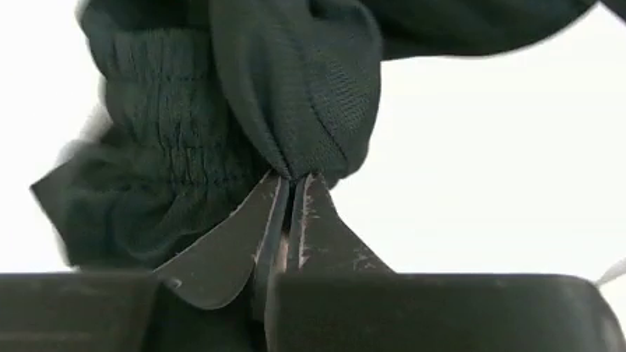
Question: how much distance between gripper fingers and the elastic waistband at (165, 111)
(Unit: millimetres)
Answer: ~51 millimetres

